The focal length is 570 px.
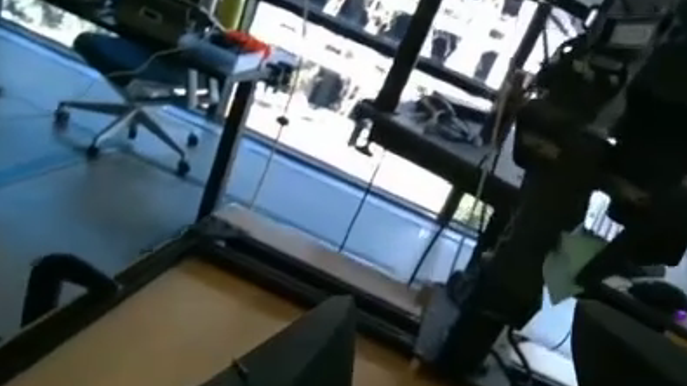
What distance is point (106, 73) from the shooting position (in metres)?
2.786

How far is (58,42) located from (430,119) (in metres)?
3.268

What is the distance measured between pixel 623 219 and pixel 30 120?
3159 millimetres

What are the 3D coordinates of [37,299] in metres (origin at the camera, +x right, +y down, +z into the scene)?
(-0.286, 0.102, 0.558)

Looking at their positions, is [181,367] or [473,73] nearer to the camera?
[181,367]

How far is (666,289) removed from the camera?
0.964 meters

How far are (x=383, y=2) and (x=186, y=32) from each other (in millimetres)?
1503

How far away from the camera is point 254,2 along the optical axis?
3.375 metres

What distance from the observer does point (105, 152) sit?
2.957 meters

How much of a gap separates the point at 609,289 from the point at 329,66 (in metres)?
2.611

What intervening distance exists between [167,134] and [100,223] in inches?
33.36

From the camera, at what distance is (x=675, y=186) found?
0.358 metres

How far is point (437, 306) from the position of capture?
0.746 m

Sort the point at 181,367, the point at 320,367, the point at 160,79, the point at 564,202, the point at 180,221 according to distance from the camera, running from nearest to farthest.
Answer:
1. the point at 320,367
2. the point at 564,202
3. the point at 181,367
4. the point at 180,221
5. the point at 160,79

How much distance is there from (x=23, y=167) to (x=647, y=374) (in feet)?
9.358

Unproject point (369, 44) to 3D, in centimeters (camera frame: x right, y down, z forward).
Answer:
(15.8, -84.5, 325.6)

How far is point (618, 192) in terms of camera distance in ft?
1.232

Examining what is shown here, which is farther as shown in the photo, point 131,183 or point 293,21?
point 293,21

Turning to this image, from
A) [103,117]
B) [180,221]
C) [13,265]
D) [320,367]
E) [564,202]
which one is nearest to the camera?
[320,367]

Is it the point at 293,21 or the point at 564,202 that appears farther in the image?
the point at 293,21

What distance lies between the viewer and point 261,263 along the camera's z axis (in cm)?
73.3

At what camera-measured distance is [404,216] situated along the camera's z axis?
3286 mm

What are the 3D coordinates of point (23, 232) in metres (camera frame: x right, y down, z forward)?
(-1.145, 0.145, 2.155)
